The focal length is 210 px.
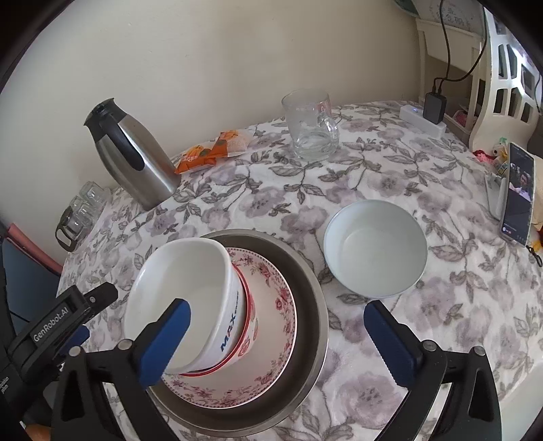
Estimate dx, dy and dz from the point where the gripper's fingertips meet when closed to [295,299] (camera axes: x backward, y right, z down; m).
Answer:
(-0.059, 0.017, 0.019)

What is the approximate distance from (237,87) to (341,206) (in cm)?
41.5

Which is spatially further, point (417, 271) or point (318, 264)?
point (318, 264)

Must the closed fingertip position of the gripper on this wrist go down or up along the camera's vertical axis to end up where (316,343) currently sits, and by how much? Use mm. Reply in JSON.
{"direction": "down", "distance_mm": 50}

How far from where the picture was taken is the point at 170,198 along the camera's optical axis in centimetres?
40.1

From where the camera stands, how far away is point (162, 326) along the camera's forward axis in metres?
0.079

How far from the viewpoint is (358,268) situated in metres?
0.223

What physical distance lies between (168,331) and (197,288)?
9.7cm

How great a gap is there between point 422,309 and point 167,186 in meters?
0.504

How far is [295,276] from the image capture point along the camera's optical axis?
0.654 feet

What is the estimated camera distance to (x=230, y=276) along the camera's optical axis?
5.26 inches

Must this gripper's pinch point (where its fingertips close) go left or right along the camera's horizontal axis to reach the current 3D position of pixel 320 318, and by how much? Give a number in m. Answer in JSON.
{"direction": "right", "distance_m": 0.038}

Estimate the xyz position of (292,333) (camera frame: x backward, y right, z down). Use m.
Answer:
(-0.168, 0.015, 0.082)

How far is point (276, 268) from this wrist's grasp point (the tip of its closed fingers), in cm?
7.8

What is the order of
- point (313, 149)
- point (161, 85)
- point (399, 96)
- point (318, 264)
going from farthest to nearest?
1. point (399, 96)
2. point (161, 85)
3. point (313, 149)
4. point (318, 264)

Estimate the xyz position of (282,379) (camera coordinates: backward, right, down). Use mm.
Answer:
(-147, 6, 118)

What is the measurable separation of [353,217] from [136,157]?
0.357 metres

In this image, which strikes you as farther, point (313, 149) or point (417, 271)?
point (313, 149)

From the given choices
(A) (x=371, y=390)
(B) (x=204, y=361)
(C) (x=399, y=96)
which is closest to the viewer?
(B) (x=204, y=361)

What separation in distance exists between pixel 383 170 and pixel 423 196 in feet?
0.266

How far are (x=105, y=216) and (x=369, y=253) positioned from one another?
711 mm

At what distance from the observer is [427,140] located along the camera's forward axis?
31.8cm

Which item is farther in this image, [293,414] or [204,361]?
[293,414]

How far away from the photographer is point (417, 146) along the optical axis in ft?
1.030

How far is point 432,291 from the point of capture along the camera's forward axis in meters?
0.193

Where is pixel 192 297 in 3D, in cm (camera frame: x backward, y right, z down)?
(-17.5, -7.5, 5.3)

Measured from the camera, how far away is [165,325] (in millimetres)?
81
